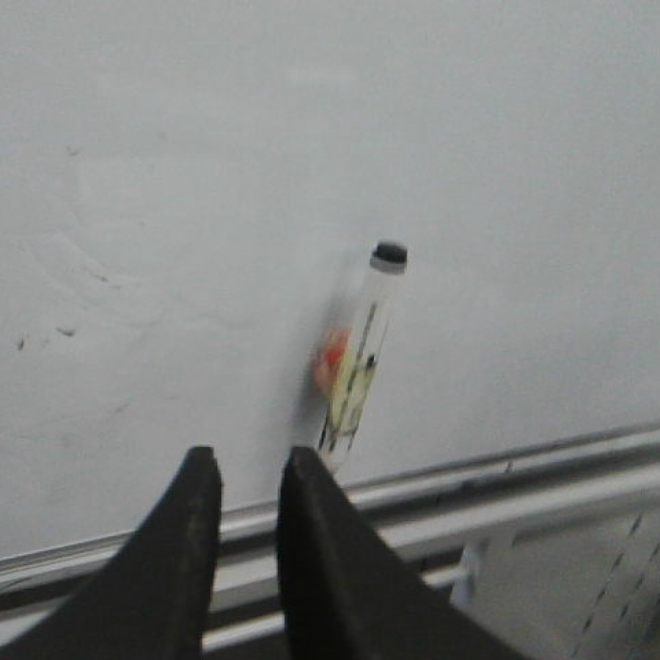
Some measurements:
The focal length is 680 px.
Operator: What's the remaining forward stroke to the marker? No need to be exact. Write numbers in words.
Robot: sixteen centimetres
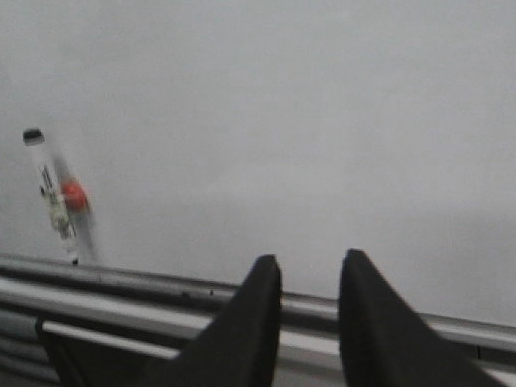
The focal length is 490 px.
Operator: What's the remaining forward stroke to the black cap at column 33, row 136? No need to be exact. Write numbers in words.
Robot: twenty-eight centimetres
